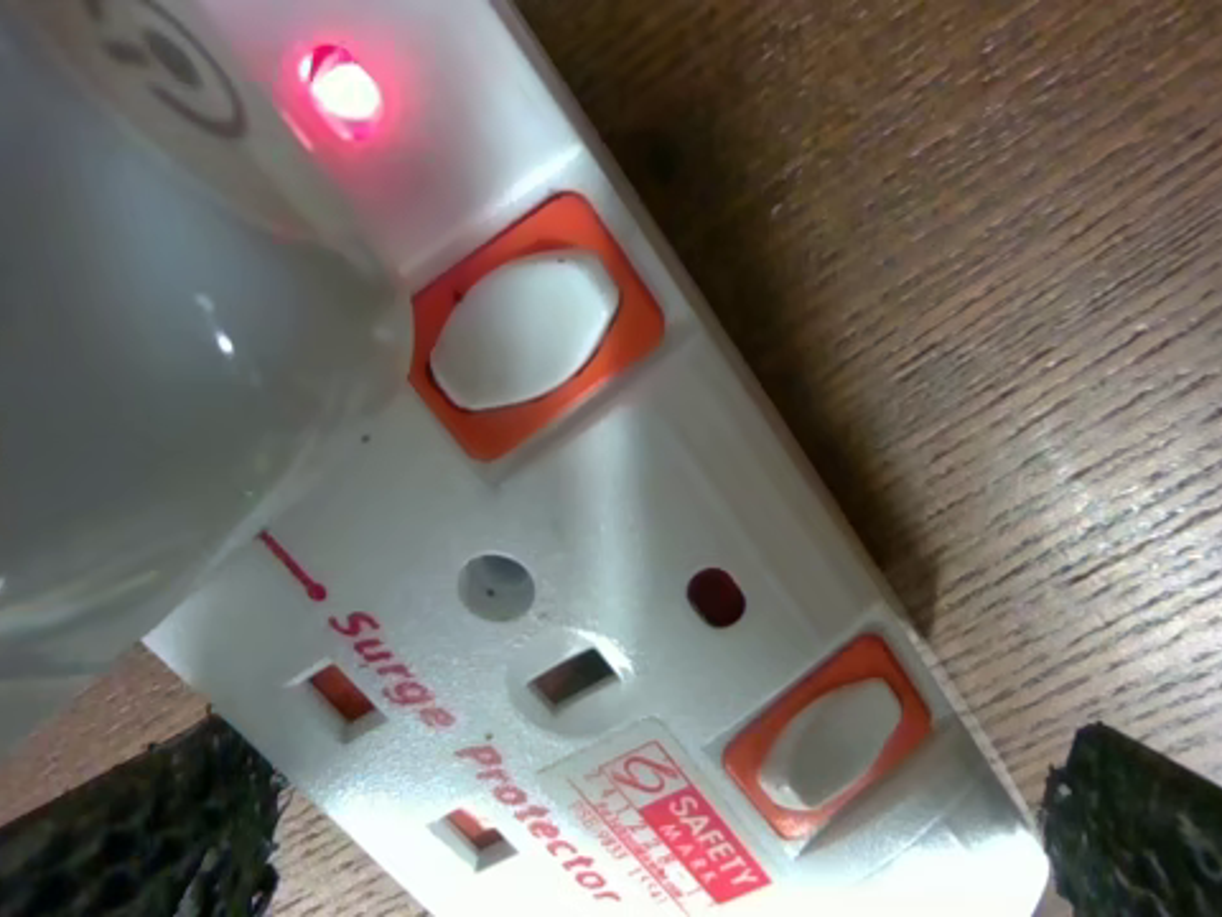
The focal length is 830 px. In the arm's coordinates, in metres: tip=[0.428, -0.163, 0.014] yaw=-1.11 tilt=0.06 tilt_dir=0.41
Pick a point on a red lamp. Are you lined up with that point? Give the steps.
Red lamp: pixel (337, 92)
Spot straight below the gripper: (670, 759)
Offset right in the image ~ -0.027 m
Offset up in the image ~ 0.070 m
Image right, in the arm's axes = (cos(yaw), sin(yaw)) = (cos(-1.11), sin(-1.11)) = (0.445, -0.896)
Image up, in the arm's axes = (-sin(yaw), cos(yaw)) = (0.896, 0.445)
Move = offset right * image right + offset up * image up = -0.027 * (0.445, -0.896) + 0.070 * (0.896, 0.445) = (0.051, 0.055) m
New position = tip + move = (0.428, -0.163) + (0.051, 0.055) = (0.479, -0.108) m
Distance to move = sqrt(0.051**2 + 0.055**2) = 0.075 m
Lined up (within 0.02 m)? 0.075 >= 0.02, so no
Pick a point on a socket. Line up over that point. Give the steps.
Socket: pixel (579, 612)
Spot straight below the gripper: (670, 759)
Offset right in the image ~ -0.009 m
Offset up in the image ~ 0.023 m
Image right, in the arm's axes = (cos(yaw), sin(yaw)) = (cos(-1.11), sin(-1.11)) = (0.445, -0.896)
Image up, in the arm's axes = (-sin(yaw), cos(yaw)) = (0.896, 0.445)
Move = offset right * image right + offset up * image up = -0.009 * (0.445, -0.896) + 0.023 * (0.896, 0.445) = (0.017, 0.018) m
New position = tip + move = (0.428, -0.163) + (0.017, 0.018) = (0.445, -0.145) m
Distance to move = sqrt(0.017**2 + 0.018**2) = 0.025 m
Already lined up (within 0.02 m)? 0.025 >= 0.02, so no
